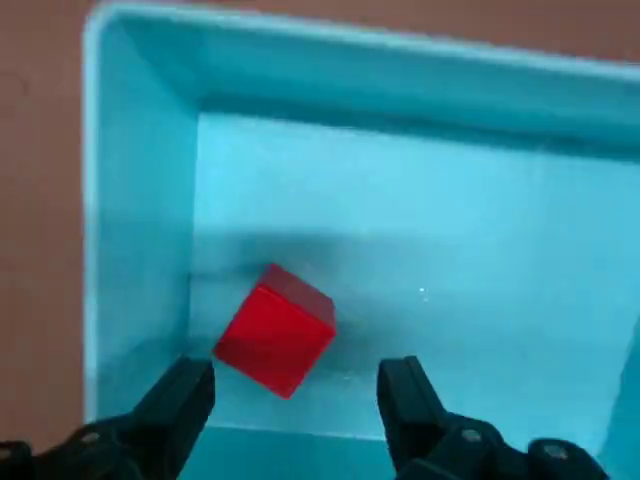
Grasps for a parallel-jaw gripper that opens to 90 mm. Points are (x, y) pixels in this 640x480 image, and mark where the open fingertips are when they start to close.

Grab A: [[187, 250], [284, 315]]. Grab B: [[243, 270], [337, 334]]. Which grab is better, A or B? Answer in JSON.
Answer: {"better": "B", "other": "finger_hits_object"}

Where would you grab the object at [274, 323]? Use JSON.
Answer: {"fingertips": [[224, 292], [328, 352]]}

